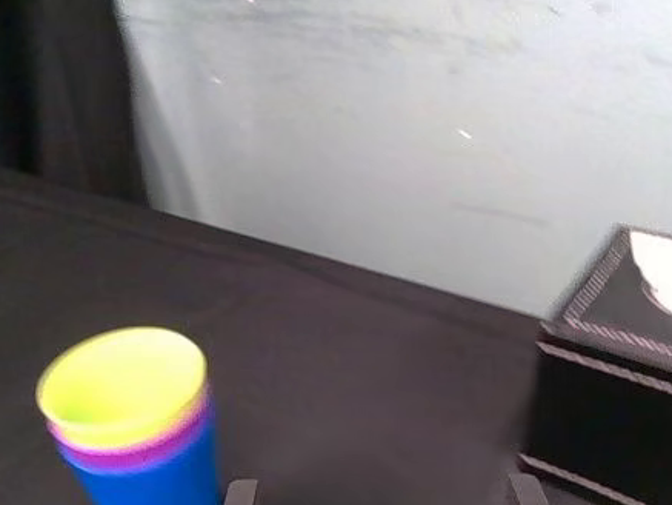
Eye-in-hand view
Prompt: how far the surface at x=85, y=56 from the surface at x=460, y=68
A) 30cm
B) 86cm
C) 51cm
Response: C

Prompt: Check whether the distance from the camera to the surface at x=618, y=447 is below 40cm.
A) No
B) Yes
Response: B

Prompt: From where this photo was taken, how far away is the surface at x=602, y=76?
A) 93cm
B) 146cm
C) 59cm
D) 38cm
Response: C

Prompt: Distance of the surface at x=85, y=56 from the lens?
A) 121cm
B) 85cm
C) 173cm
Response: B

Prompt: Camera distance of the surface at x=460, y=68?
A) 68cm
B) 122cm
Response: A

